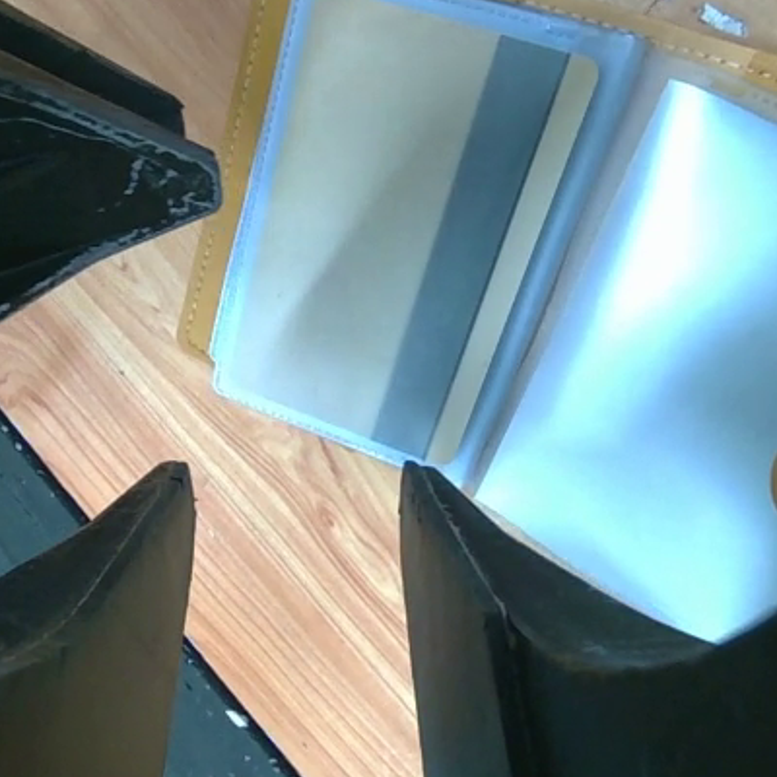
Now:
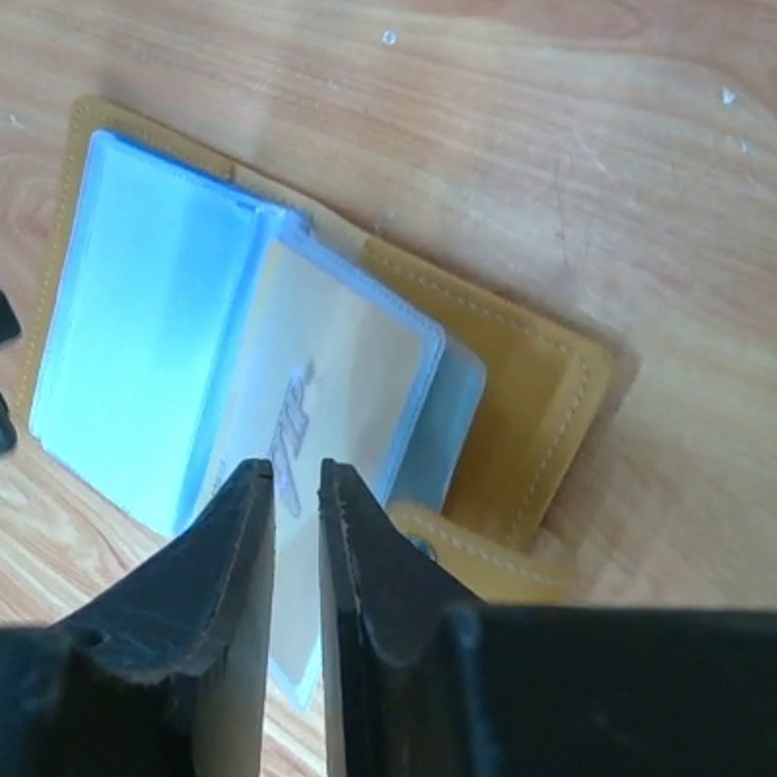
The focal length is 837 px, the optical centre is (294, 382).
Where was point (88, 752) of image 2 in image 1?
on the gripper
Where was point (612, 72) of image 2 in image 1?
out of view
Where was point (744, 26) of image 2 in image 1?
out of view
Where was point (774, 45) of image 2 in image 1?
out of view
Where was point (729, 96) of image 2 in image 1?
out of view
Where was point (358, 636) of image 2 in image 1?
on the gripper
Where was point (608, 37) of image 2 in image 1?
out of view
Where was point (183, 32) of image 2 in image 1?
out of view
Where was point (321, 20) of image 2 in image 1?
out of view
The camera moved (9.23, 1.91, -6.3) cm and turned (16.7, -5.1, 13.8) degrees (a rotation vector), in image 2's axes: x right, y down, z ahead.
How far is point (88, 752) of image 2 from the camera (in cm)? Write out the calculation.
Same point in image 1: it moves with the camera, so can't triangulate
Depth by eye ≈ 4.0 cm
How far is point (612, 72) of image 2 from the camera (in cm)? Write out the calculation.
Same point in image 1: out of view, so can't triangulate
Depth by eye ≈ 15.3 cm
